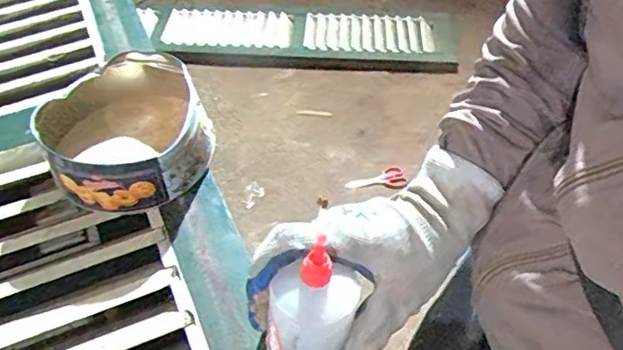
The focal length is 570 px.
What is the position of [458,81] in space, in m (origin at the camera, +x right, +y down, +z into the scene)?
(0.509, -0.324, 2.031)

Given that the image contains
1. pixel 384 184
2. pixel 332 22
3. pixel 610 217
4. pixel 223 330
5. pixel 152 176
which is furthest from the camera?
pixel 332 22

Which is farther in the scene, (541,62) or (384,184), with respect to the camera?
(384,184)

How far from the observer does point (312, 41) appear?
2.04 m

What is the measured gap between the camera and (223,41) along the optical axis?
2017 mm

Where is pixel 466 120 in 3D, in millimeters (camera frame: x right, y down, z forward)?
(98, -34, 371)

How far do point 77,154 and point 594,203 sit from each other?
429 millimetres

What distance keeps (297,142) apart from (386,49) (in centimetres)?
54.9

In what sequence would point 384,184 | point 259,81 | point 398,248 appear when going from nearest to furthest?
point 398,248 → point 384,184 → point 259,81

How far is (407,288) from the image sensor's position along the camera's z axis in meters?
0.35

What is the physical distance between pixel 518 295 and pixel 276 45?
5.850ft

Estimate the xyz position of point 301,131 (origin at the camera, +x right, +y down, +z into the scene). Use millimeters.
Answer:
(-32, -137, 1806)

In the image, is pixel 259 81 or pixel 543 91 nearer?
pixel 543 91

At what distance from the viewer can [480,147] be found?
36.6cm

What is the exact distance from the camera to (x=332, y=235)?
1.117 feet

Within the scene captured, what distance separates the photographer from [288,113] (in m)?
1.83

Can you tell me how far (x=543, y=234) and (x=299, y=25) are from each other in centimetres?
188.6

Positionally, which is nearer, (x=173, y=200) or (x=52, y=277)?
(x=52, y=277)

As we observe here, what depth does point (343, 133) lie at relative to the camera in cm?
184.6

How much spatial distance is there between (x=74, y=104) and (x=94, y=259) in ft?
0.59

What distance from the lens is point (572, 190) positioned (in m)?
0.27

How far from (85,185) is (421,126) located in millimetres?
1535

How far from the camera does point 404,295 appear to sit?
353mm
